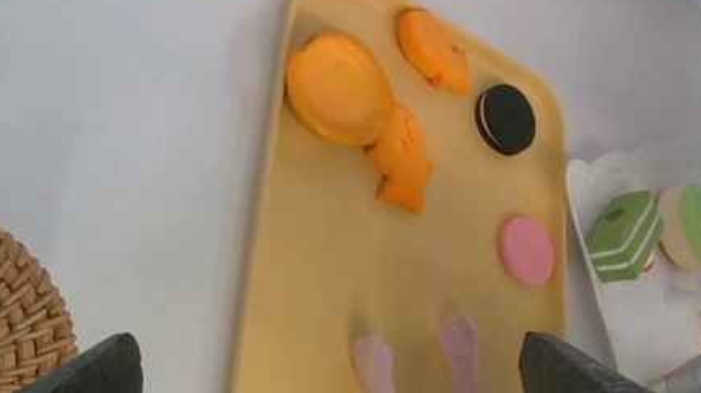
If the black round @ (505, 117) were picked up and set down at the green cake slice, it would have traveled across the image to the right.
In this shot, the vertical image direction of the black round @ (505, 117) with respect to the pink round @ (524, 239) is up.
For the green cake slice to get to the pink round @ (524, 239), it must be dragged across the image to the left.
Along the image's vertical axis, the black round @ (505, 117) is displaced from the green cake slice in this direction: up.
